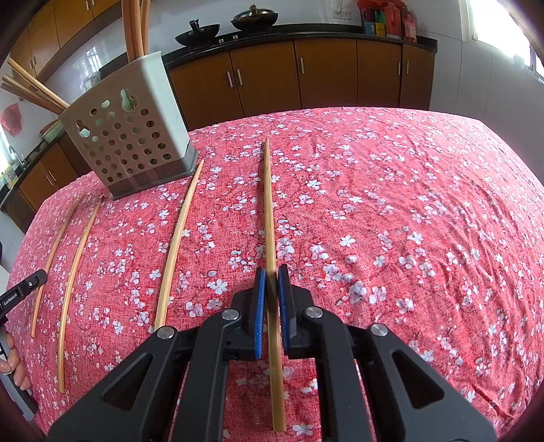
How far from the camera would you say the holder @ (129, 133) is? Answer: 16.6 cm
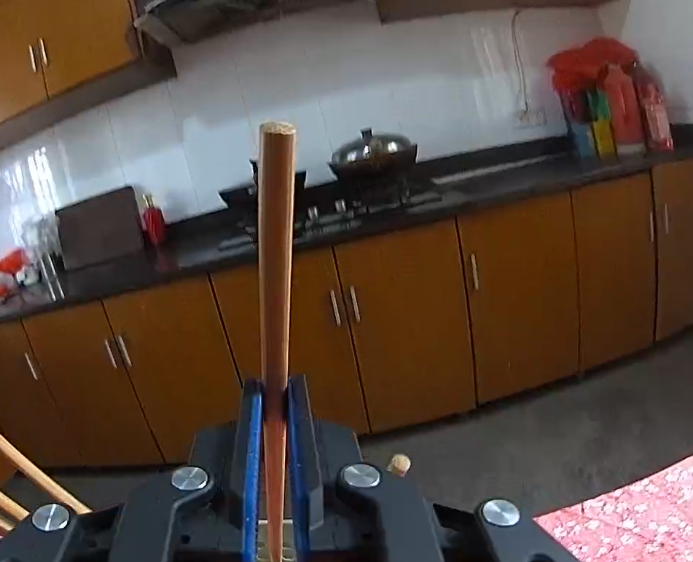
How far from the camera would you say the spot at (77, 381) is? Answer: 137.6 cm
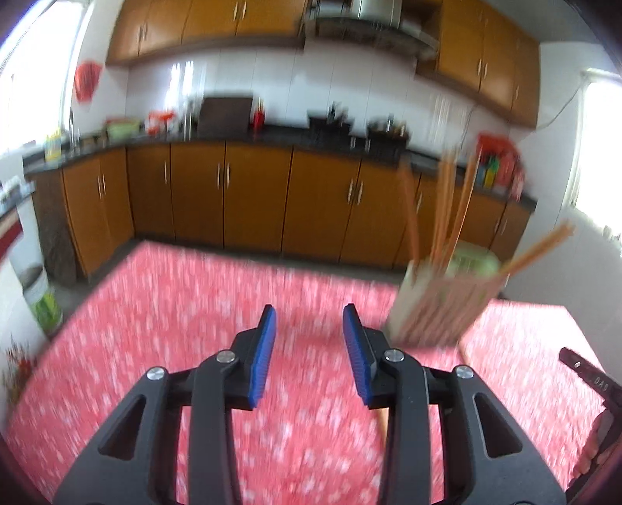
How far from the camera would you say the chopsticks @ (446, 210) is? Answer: 17.6 cm
